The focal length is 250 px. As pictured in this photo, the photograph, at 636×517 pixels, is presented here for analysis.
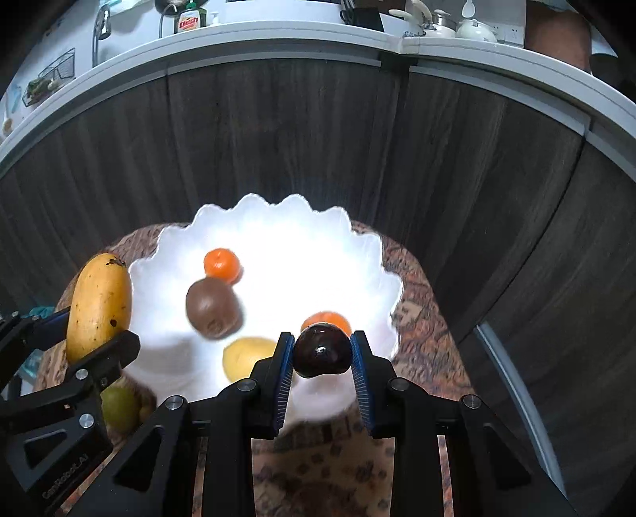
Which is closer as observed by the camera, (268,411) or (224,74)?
(268,411)

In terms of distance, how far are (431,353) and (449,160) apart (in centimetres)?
29.6

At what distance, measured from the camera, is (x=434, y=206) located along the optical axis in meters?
0.394

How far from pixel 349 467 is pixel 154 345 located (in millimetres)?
216

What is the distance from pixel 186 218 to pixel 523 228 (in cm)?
60.1

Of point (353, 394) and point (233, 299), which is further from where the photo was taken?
point (233, 299)

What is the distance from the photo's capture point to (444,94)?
0.921ft

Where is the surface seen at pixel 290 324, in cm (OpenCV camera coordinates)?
(-3.3, 5.4, 25.5)

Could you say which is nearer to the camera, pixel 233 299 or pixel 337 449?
pixel 337 449

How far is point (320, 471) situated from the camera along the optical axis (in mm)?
158

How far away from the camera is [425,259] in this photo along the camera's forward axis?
45.1 centimetres

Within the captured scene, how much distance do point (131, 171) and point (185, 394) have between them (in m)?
0.435

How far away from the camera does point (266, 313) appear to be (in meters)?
0.263

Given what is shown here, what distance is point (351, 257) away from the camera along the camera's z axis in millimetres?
274

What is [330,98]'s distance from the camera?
379mm

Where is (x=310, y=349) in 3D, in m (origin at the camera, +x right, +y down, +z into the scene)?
(-0.005, 0.034, 0.107)

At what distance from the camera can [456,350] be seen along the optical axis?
10.01 inches

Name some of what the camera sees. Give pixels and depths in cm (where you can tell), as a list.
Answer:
- bowl (278, 222): 31.4 cm
- mango (99, 302)
- brown kiwi (213, 306): 21.0 cm
- yellow lemon (249, 356): 17.2 cm
- small dark plum (322, 350): 10.7 cm
